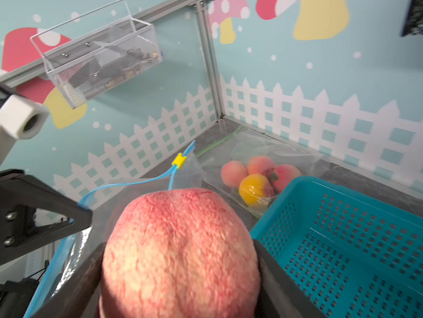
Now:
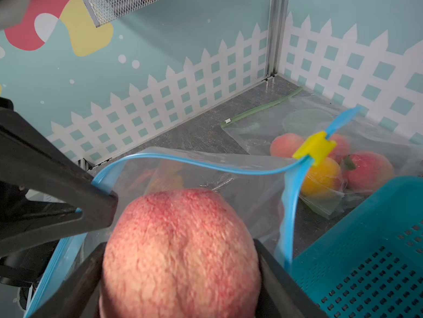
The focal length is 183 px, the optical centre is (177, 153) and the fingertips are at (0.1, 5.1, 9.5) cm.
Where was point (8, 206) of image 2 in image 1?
[28, 228]
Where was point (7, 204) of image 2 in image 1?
[28, 227]
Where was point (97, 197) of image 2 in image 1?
[81, 211]
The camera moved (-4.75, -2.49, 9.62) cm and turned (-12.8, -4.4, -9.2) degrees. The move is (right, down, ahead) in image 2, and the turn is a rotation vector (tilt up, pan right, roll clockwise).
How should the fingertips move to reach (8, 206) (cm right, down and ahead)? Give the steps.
In image 1: (28, 228)
Lens distortion: small, but non-square pixels can throw off triangulation
Depth ≈ 9.9 cm
Right of the camera ≈ -9.2 cm
Down from the camera ≈ 2.7 cm
Offset = (right, down, depth) − fingertips = (-9.2, 2.7, 9.9) − (0.1, 5.1, 9.5) = (-9.3, -2.4, 0.4) cm
Would the fingertips close on that exact spot? no
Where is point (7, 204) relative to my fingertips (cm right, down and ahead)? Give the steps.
In image 1: (28, 227)
Lens distortion: small, but non-square pixels can throw off triangulation
Depth ≈ 9.8 cm
Right of the camera = (x − centre x) × depth / focal length = (7 − 177) × 9.8 / 183 = -9.1 cm
Down from the camera = (y − centre y) × depth / focal length = (204 − 153) × 9.8 / 183 = 2.7 cm
Offset = (right, down, depth) − fingertips = (-9.1, 2.7, 9.8) − (0.1, 5.1, 9.5) = (-9.2, -2.4, 0.3) cm
Would the fingertips close on that exact spot? no
